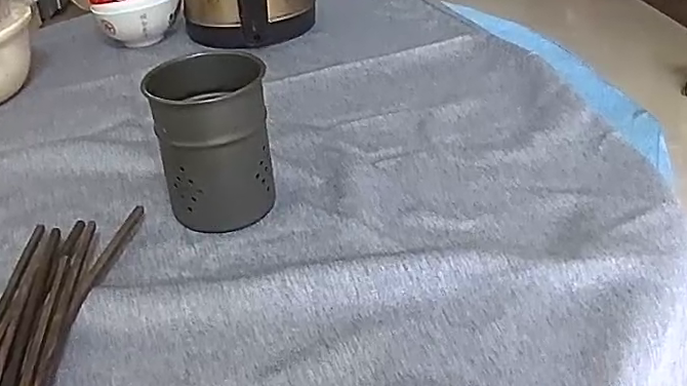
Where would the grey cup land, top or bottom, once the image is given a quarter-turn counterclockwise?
bottom
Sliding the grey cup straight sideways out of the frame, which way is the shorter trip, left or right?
left
